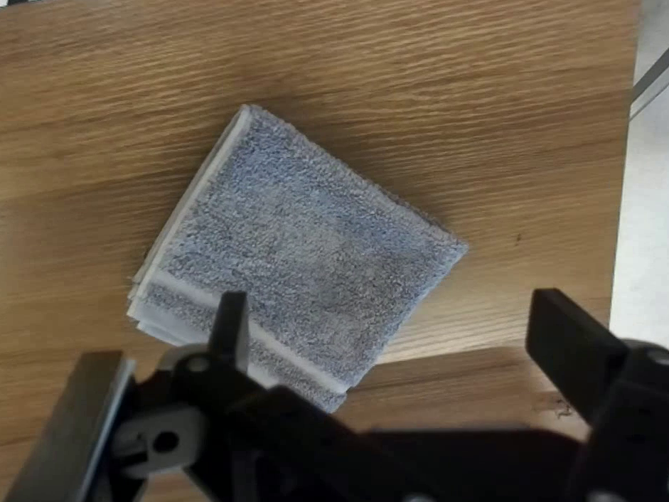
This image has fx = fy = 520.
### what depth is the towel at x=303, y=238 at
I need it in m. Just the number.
0.347

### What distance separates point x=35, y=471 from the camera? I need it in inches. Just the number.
3.2

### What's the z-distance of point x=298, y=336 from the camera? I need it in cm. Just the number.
37.2

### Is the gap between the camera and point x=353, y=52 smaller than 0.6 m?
yes

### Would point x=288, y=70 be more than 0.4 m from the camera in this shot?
no

